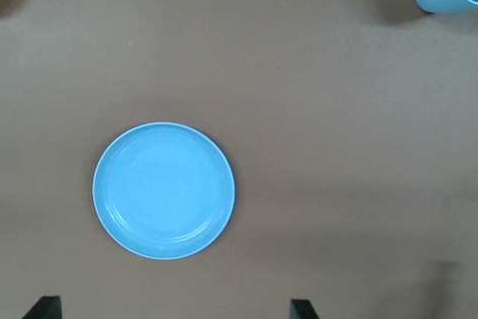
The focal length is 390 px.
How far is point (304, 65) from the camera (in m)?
0.53
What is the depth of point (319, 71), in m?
0.53
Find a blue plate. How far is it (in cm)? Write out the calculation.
Position in the image: (163, 180)
Edge pixels: (93, 191), (233, 191)
Apparent size = 233 - 93 = 140 px
Real size ≈ 19.8 cm
Distance from the camera = focal length * real size / apparent size = 390 * 19.8 / 140 = 55.2 cm
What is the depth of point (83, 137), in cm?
55.0
